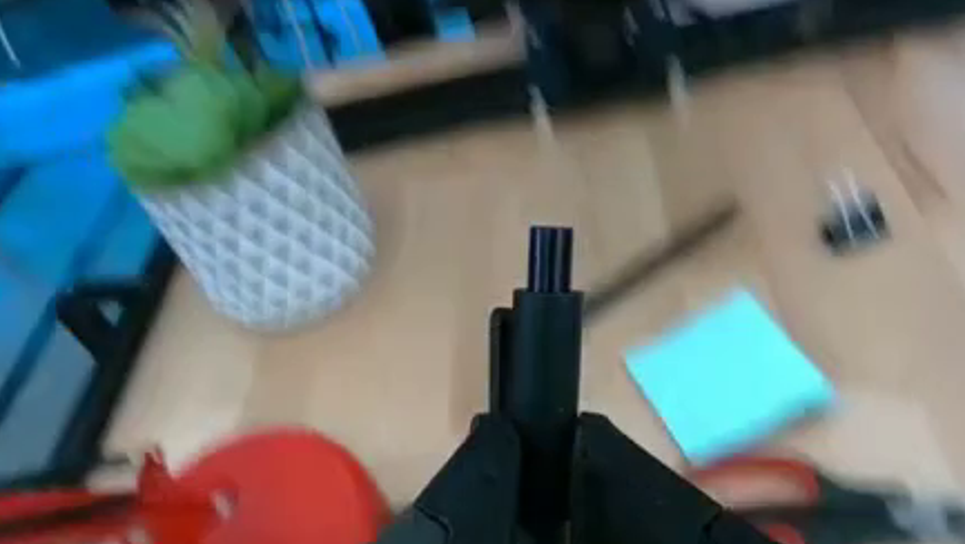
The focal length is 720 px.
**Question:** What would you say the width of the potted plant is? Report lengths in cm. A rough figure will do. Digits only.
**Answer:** 13

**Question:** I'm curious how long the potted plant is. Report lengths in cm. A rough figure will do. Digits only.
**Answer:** 18

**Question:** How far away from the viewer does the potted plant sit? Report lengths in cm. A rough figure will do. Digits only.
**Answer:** 42

